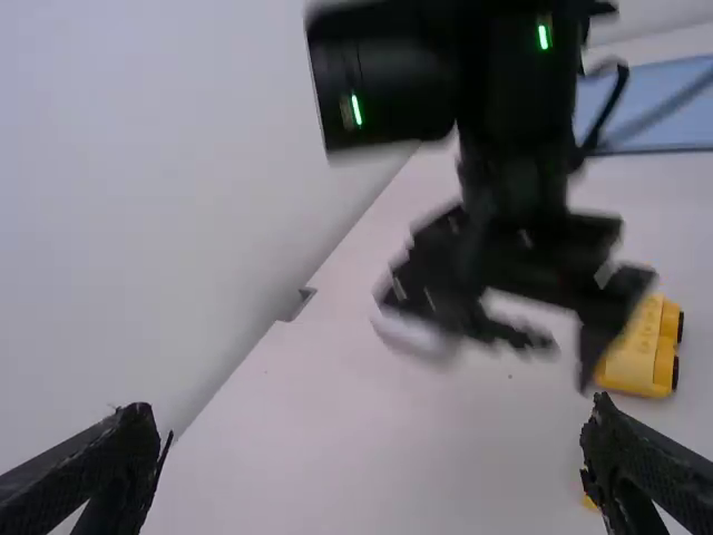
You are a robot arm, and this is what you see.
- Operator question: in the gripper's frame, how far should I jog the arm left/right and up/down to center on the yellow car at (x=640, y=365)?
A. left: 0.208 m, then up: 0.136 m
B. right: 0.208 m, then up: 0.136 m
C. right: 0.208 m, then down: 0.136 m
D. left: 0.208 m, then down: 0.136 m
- C
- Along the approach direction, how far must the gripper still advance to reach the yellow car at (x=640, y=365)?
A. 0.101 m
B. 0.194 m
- B
